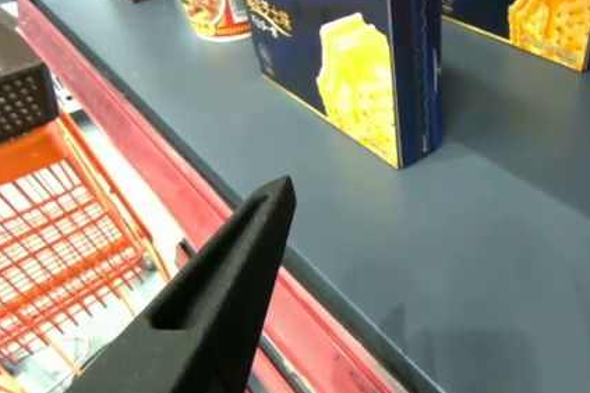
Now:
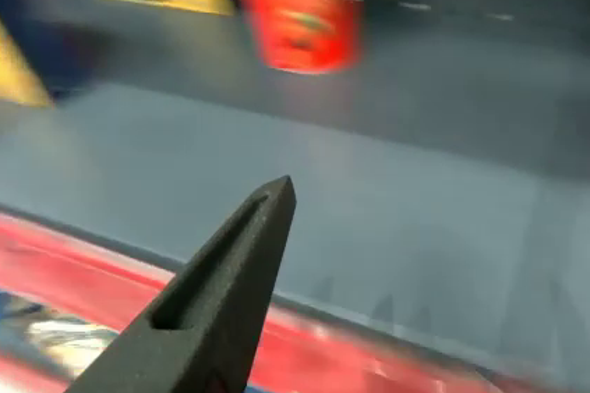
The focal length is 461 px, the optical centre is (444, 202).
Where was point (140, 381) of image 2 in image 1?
on the gripper
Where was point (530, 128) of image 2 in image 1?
out of view
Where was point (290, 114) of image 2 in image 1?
out of view
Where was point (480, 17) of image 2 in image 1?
out of view
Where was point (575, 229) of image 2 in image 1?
out of view
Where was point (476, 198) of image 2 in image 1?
out of view
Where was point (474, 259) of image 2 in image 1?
out of view
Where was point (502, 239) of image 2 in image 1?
out of view
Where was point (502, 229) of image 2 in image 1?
out of view
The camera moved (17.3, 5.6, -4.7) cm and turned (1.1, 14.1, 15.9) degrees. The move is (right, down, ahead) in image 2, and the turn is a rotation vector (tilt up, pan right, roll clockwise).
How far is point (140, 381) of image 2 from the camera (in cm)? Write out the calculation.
Match in image 1: it moves with the camera, so can't triangulate
Estimated depth: about 6.5 cm
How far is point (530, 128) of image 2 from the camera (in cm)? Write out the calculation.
Match in image 1: out of view, so can't triangulate
Estimated depth: about 30.5 cm
